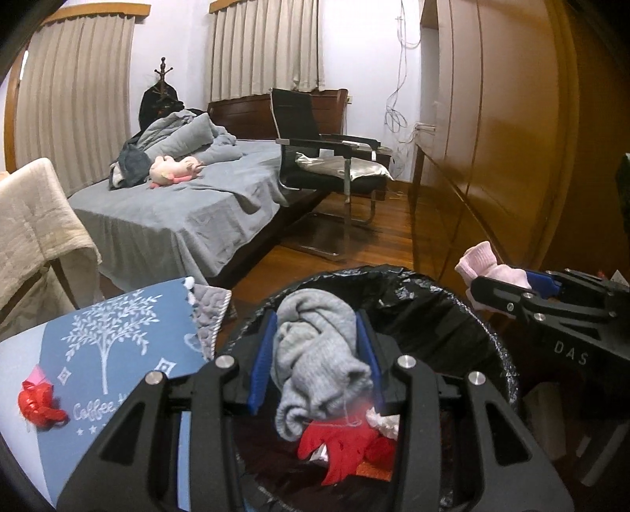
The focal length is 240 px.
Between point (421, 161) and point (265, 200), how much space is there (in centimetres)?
119.4

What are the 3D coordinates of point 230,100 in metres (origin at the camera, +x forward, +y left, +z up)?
(2.351, 1.055, 1.932)

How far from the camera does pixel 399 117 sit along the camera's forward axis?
80.26 inches

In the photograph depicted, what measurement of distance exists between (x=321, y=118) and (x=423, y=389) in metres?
2.60

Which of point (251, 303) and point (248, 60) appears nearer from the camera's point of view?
point (251, 303)

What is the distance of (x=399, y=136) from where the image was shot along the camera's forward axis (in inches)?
84.16

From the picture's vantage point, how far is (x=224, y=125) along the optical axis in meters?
2.55

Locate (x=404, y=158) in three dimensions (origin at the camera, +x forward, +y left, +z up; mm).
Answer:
(2233, -903, 1030)

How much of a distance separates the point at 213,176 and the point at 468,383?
1.24 m

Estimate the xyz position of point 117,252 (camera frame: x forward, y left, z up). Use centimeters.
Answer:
(92.1, 100.8, 3.2)

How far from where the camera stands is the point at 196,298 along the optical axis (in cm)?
39.8

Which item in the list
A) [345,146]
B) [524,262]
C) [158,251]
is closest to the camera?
[524,262]

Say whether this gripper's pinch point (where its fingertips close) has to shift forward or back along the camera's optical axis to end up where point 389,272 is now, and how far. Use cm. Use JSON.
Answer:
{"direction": "forward", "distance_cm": 20.8}

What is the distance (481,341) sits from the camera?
9.50 inches

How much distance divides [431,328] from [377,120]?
2412 mm

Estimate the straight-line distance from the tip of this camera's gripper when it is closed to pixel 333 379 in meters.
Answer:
0.05

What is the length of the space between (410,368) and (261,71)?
3015mm

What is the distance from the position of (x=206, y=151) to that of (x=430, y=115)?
81.55 inches

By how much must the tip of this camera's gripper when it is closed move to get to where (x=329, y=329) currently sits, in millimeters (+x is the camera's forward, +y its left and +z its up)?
(-23, -6, 3)

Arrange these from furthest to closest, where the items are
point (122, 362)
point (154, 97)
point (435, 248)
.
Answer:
1. point (154, 97)
2. point (435, 248)
3. point (122, 362)

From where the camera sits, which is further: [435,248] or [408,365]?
[435,248]

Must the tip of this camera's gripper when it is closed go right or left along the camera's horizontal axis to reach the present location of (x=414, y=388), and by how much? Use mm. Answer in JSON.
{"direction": "right", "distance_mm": 31}

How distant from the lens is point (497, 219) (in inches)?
14.19

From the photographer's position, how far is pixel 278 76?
6.739 ft

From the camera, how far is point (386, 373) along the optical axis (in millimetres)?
75

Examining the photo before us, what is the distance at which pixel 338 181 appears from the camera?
1140 mm

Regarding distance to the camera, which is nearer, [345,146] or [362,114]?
[345,146]
